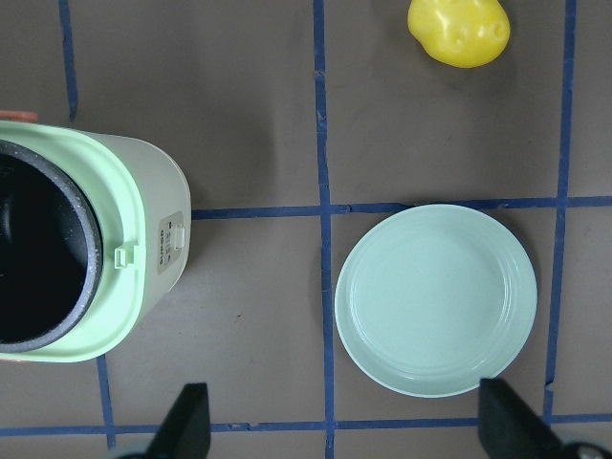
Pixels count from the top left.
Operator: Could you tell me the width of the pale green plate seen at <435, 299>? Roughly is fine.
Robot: roughly 8 inches
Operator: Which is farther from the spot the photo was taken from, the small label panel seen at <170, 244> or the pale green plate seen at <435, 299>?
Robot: The pale green plate is further away.
